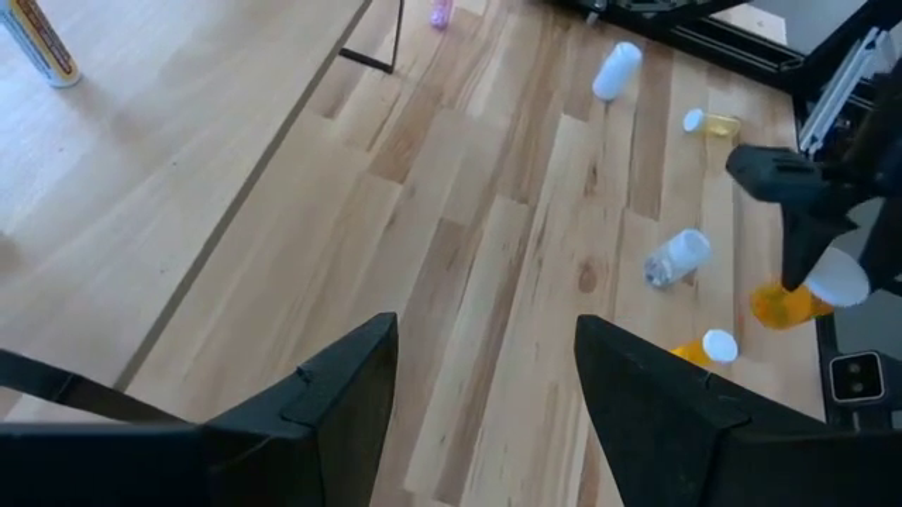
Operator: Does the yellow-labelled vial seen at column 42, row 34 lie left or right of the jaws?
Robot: left
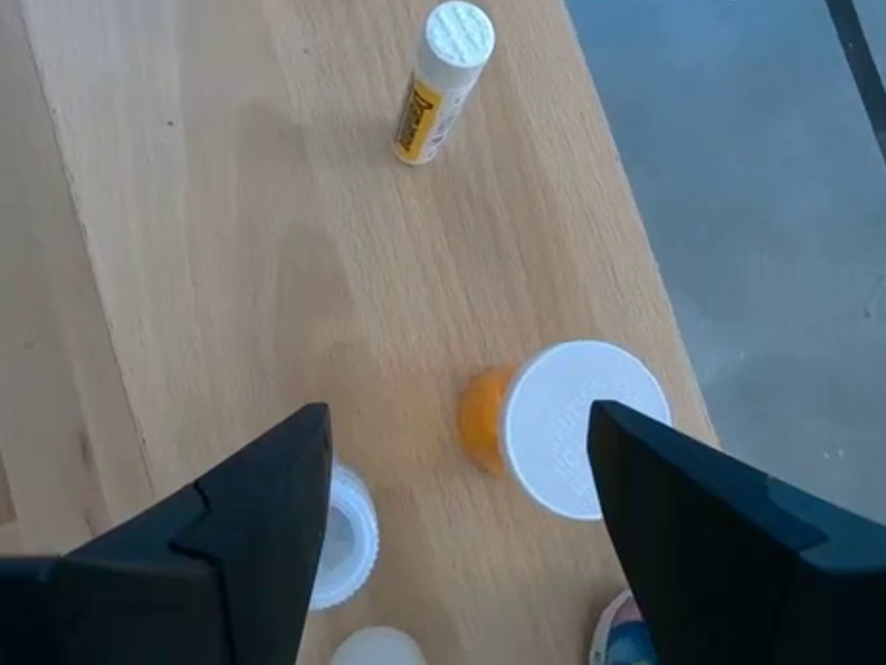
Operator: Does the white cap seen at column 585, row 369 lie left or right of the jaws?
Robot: right
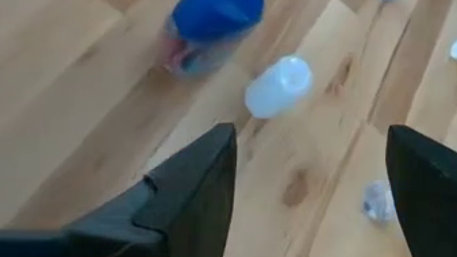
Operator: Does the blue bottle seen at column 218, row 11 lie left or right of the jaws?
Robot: left
